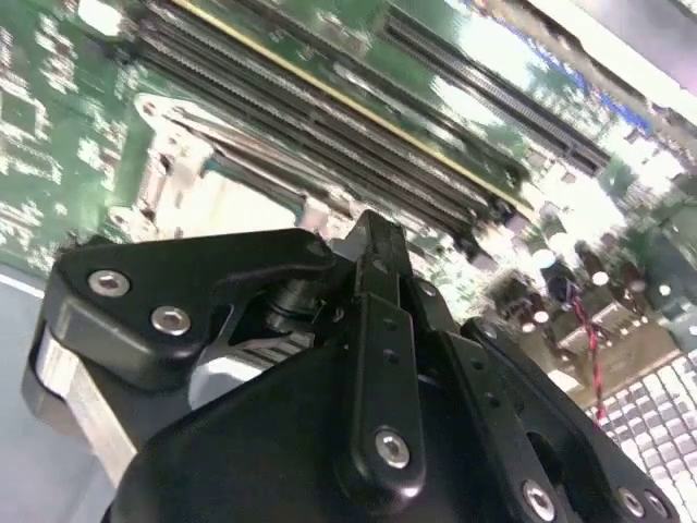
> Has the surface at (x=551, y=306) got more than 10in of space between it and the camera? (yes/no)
No
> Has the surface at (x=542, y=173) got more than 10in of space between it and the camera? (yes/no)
No
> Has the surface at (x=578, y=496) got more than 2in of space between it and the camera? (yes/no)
Yes
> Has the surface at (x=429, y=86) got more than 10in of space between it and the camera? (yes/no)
No
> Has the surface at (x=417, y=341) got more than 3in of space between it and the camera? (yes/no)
Yes
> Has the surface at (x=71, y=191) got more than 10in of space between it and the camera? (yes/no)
No
